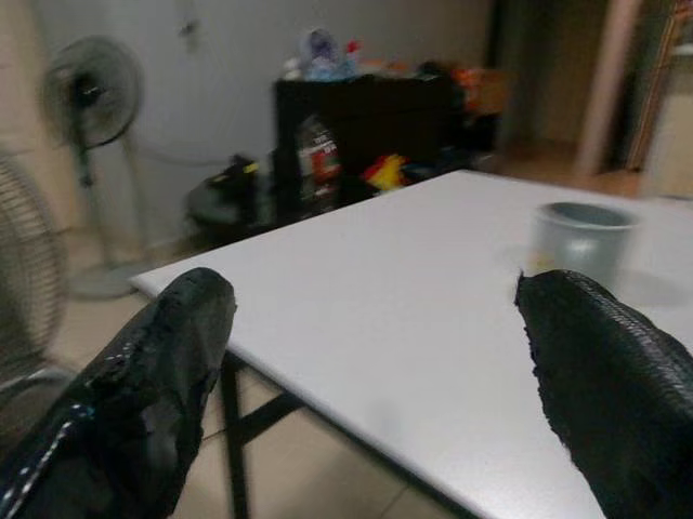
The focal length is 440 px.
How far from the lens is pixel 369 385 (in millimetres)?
288

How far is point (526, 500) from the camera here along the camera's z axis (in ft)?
0.70

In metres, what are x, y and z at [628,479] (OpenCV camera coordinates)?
(0.044, 0.034, 0.067)

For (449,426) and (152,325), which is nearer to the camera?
(152,325)

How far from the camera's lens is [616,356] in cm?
6.9

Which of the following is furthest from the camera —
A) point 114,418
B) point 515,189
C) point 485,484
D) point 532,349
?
point 515,189

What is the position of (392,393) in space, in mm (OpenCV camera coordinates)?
(31, 87, 282)

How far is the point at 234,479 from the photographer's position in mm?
542

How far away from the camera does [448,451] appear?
240 mm

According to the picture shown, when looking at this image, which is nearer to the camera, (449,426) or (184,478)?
(184,478)

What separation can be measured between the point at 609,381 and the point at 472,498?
0.578ft

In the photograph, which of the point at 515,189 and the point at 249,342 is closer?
the point at 249,342

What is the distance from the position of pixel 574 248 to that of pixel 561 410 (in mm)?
304

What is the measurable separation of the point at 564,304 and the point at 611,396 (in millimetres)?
18

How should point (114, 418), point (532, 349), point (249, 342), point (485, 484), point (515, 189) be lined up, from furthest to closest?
1. point (515, 189)
2. point (249, 342)
3. point (485, 484)
4. point (532, 349)
5. point (114, 418)

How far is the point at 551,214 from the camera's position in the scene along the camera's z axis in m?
0.38

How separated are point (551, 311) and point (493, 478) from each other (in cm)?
17.8

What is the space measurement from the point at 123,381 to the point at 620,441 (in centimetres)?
7.5

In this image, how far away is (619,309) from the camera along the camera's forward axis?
75 millimetres

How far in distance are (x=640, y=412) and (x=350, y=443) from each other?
207 millimetres

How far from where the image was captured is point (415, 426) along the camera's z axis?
256 mm

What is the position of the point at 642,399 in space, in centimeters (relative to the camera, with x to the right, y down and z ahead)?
(4.3, 2.0, 6.3)

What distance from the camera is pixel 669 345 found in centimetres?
6.6
